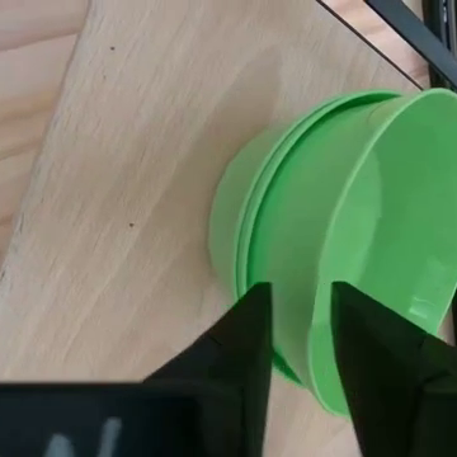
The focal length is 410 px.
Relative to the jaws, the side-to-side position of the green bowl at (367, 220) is 3.9 centimeters to the right.
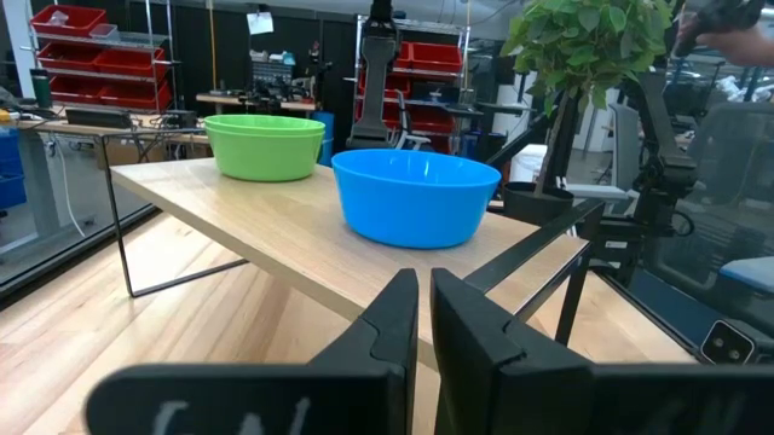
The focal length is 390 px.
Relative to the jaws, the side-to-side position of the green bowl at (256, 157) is 13.4 centimeters to the left.
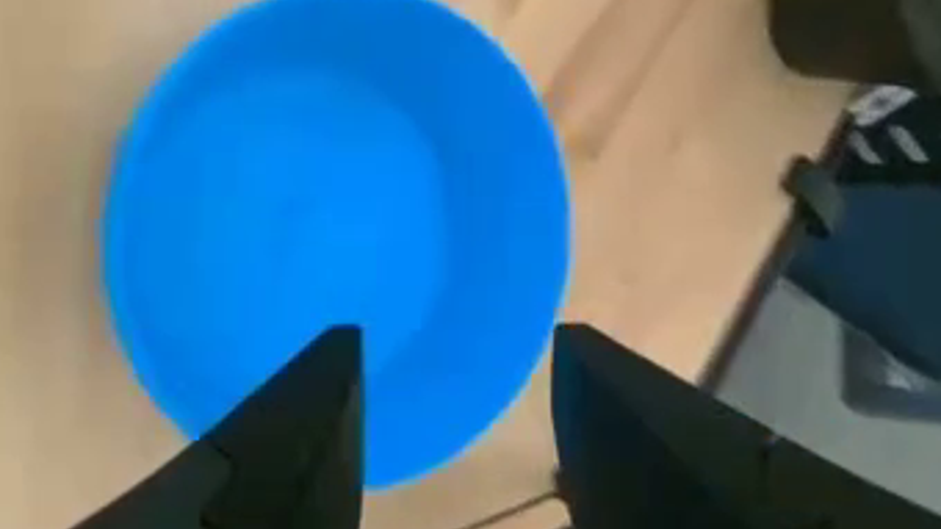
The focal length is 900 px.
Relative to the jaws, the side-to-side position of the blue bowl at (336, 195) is 2.4 centimeters to the left.
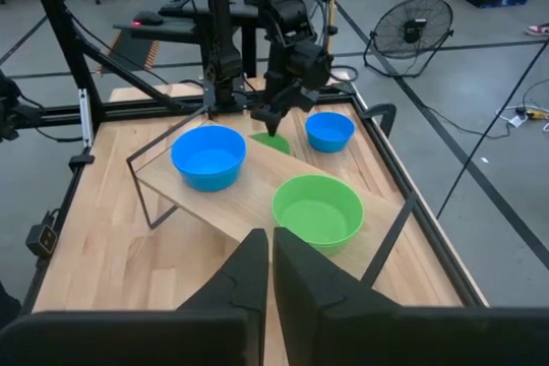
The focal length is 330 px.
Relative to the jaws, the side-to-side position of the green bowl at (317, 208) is 10.1 centimeters to the right.
